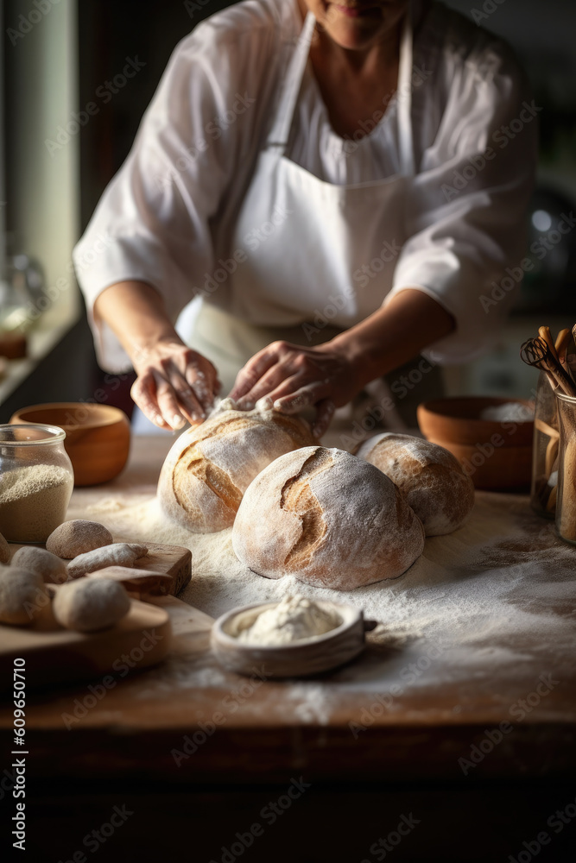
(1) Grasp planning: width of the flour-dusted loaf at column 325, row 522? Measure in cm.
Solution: 17.4 cm
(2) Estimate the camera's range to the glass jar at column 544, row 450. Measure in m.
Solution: 1.299 m
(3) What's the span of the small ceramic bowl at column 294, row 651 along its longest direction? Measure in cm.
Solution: 12.3 cm
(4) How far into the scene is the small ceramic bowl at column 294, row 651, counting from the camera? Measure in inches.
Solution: 38.3 in
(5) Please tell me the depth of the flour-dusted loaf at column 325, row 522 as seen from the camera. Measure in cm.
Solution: 111.9 cm
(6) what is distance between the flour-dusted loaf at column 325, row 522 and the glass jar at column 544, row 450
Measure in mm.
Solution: 308 mm
